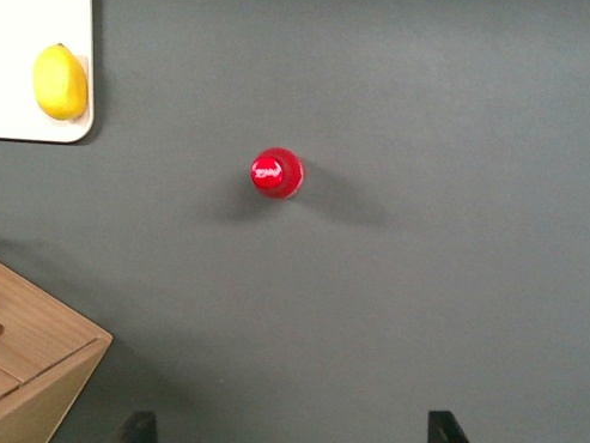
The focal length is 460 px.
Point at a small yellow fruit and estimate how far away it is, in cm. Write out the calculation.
Location: (60, 74)
Edges: (60, 44), (60, 119)
Size in pixels = 119 − 44 = 75 px
Actual size ≈ 8.1 cm
Depth = focal length × actual size / size in pixels = 460 × 8.1 / 75 = 49.7 cm
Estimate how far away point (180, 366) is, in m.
0.624
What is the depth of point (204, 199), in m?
0.581
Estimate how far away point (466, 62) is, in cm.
55.3
